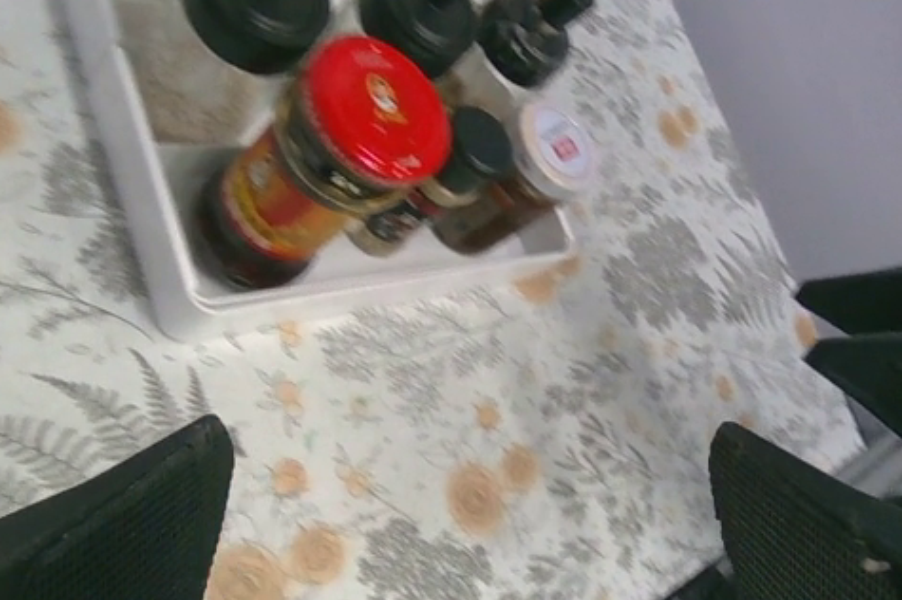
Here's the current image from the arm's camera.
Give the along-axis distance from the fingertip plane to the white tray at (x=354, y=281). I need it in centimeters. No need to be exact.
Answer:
21 centimeters
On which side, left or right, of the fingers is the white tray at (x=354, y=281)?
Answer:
left
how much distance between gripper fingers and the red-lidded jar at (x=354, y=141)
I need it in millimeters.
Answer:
191 millimeters
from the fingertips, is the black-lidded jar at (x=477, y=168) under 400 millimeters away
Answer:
yes
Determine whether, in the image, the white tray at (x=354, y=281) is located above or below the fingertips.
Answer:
above
